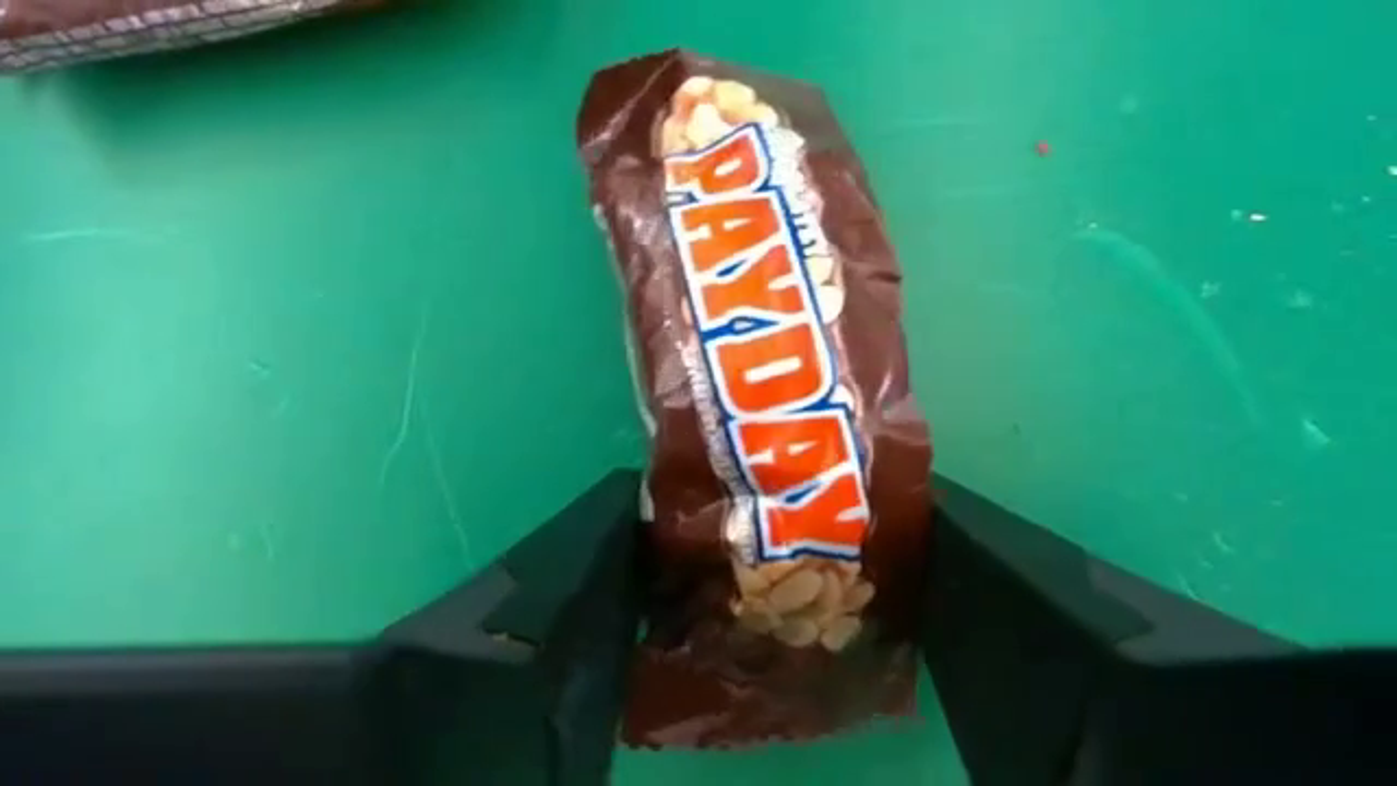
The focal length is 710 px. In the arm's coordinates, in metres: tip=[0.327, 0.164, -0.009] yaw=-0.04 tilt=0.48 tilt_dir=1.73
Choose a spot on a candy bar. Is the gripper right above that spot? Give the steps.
Candy bar: pixel (760, 394)
Where the gripper would land: (763, 511)
Offset right in the picture ≈ -0.001 m
Offset up in the picture ≈ 0.015 m
Picture right, in the arm's axes = (cos(yaw), sin(yaw)) = (cos(-0.04), sin(-0.04)) = (0.999, -0.040)
Picture up, in the arm's axes = (-sin(yaw), cos(yaw)) = (0.040, 0.999)
Move = offset right × picture right + offset up × picture up = -0.001 × (0.999, -0.040) + 0.015 × (0.040, 0.999) = (0.000, 0.015) m
New position = tip + move = (0.327, 0.164) + (0.000, 0.015) = (0.327, 0.179) m
Length of the move = √(0.000² + 0.015²) = 0.015 m
Lined up (within 0.02 m)? 0.015 < 0.02, so yes
